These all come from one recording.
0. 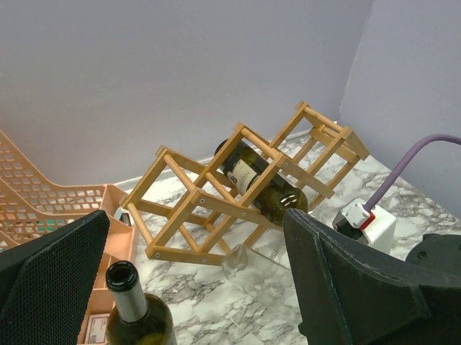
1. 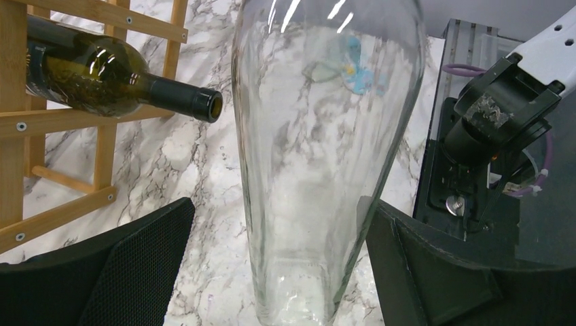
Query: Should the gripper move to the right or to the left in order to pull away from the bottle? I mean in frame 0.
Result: right
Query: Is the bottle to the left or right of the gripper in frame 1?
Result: left
